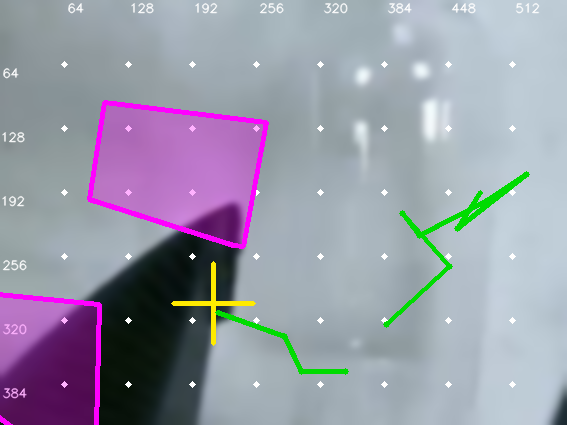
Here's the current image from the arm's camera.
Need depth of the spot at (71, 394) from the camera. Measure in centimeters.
about 9.3 centimeters
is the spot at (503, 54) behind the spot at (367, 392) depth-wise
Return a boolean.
false
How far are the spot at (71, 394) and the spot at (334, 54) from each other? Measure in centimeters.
about 10.0 centimeters
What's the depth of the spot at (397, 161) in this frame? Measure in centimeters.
about 17.0 centimeters
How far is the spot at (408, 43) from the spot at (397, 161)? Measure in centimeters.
about 2.8 centimeters
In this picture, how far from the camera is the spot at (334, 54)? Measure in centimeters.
about 16.3 centimeters
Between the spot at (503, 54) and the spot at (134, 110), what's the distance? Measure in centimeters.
about 8.8 centimeters
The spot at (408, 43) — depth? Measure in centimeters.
about 16.2 centimeters
